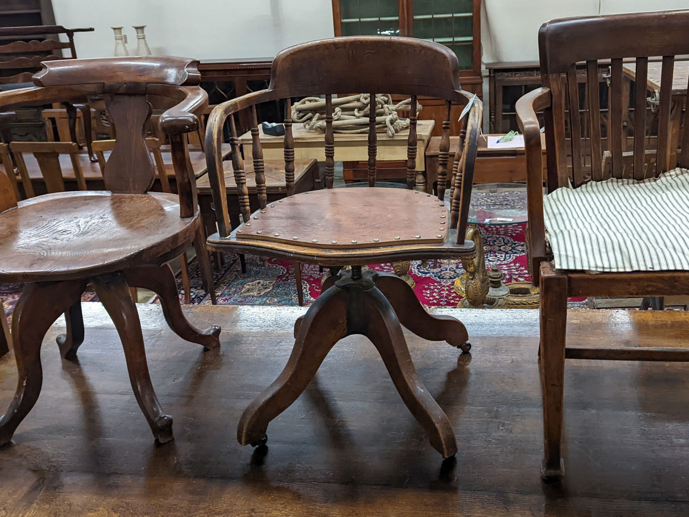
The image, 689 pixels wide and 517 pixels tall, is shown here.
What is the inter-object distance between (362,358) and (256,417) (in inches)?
17.8

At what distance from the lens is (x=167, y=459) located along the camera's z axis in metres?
1.46

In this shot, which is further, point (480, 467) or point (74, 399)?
point (74, 399)

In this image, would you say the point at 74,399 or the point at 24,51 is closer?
the point at 74,399

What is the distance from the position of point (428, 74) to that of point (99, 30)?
16.7 feet

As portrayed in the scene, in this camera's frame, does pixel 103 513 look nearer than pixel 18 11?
Yes

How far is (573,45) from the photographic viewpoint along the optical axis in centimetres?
151

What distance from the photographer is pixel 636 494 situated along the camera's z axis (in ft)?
4.05

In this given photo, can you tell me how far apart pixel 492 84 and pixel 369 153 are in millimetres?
3623

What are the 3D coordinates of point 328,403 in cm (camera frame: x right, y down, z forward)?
(-4, 36, 162)

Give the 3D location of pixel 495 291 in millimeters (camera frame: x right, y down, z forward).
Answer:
(685, 149, 2905)

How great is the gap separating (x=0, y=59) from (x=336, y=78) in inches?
199

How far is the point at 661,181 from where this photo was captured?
1.51 metres

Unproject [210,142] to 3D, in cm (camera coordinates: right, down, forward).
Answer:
(-26, -23, 132)

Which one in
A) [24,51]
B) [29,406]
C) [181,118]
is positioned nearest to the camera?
[181,118]

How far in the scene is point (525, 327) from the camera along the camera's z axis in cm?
188

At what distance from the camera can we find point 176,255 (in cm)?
151

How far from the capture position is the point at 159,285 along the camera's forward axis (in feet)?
5.64

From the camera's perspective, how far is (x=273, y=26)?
5.57 meters

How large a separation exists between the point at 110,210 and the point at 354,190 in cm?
60

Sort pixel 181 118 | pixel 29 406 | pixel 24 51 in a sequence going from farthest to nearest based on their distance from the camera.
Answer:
1. pixel 24 51
2. pixel 29 406
3. pixel 181 118

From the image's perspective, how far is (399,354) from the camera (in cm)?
140

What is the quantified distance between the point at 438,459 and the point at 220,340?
82 centimetres
